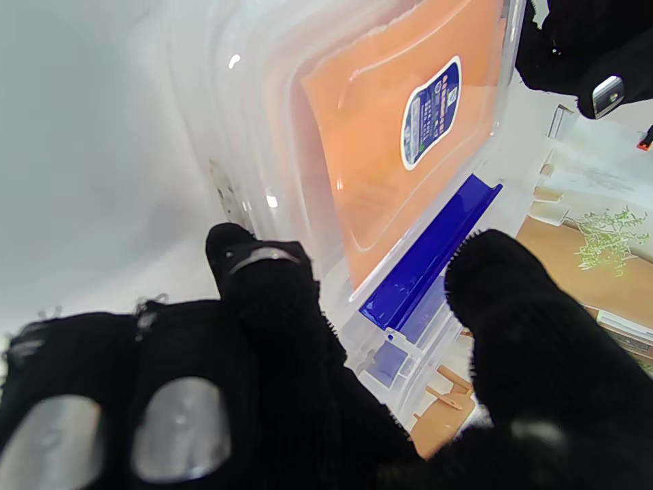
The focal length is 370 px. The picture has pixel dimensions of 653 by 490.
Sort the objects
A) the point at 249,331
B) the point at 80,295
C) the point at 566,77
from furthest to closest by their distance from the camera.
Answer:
the point at 566,77
the point at 80,295
the point at 249,331

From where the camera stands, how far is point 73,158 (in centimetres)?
8.7

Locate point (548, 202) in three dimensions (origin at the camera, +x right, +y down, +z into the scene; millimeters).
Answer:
(524, -100, 922)

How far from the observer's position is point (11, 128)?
2.94 inches

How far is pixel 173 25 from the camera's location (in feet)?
0.310

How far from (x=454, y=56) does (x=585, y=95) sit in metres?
0.063

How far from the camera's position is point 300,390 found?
78 mm

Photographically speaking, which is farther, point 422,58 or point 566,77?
point 566,77

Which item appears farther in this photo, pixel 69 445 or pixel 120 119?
pixel 120 119

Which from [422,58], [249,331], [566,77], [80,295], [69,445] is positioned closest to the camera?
[69,445]

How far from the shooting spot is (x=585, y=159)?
97.9 cm

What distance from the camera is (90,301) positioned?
106mm

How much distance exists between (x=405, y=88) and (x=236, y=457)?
168mm

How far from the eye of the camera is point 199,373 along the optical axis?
68 mm

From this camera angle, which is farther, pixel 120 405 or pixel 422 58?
pixel 422 58

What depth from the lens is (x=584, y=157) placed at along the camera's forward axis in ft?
3.222

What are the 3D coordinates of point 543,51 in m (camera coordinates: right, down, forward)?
(0.121, -0.109, 0.218)

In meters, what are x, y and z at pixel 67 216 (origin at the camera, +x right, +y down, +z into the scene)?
(-0.067, -0.008, 0.092)

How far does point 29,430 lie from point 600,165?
117.9cm

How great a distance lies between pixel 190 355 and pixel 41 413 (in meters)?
0.027

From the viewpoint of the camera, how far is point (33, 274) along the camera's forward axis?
0.090 metres

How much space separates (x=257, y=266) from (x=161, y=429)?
4.0 cm
